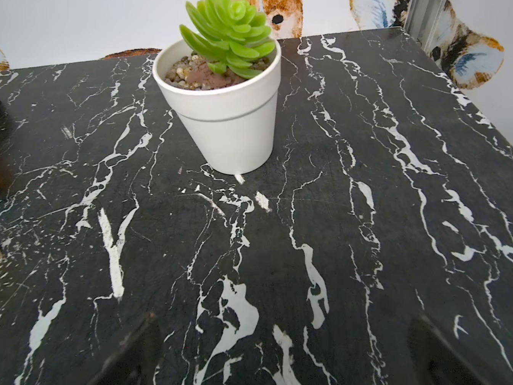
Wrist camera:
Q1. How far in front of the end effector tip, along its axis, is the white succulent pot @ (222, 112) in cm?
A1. approx. 10.8 cm

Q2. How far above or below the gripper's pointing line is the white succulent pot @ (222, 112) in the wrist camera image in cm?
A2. up by 4.8 cm

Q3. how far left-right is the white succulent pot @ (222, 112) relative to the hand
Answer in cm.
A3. left by 4.3 cm

